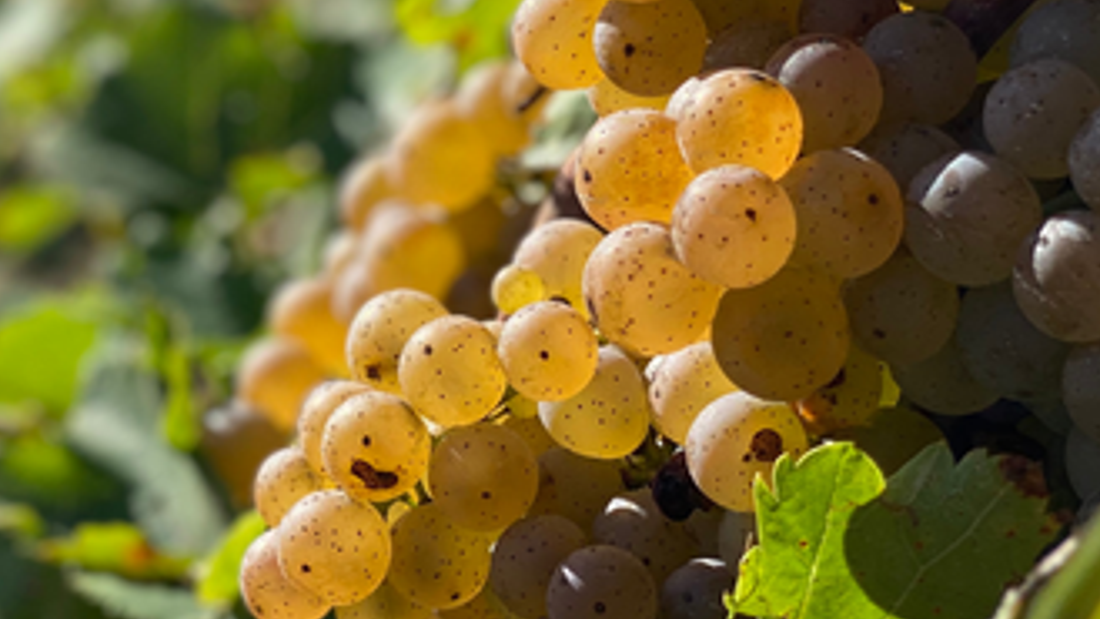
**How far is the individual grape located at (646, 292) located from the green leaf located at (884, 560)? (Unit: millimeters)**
About 38 mm.

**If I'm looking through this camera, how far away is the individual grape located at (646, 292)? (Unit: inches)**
Roughly 11.8 in.

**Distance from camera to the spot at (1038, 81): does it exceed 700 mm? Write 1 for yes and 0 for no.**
0

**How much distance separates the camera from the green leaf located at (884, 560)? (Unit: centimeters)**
28.7 cm, roughly.

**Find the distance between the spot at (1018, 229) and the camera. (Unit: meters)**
Roughly 0.282 m.

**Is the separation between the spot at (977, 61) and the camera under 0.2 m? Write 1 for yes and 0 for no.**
0

